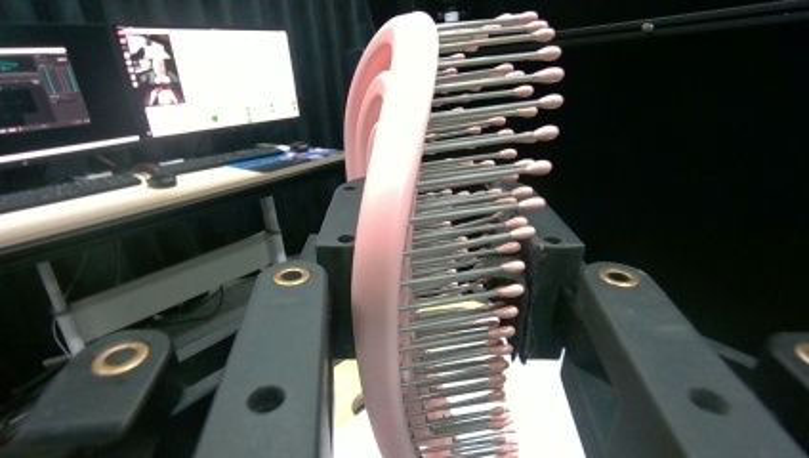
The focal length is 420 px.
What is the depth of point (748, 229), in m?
0.898
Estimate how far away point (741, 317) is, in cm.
94.6
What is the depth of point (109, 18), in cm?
155.9
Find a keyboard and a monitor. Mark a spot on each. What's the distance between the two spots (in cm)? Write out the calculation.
Keyboard: at (48, 195), depth: about 108.7 cm
Monitor: at (212, 79), depth: about 146.6 cm
Offset in the image plane: about 51.5 cm
Depth offset = 146.6 - 108.7 = 37.9 cm
Distance = sqrt(offset in the image plane^2 + depth offset^2) = sqrt(51.5^2 + 37.9^2) = 63.9 cm
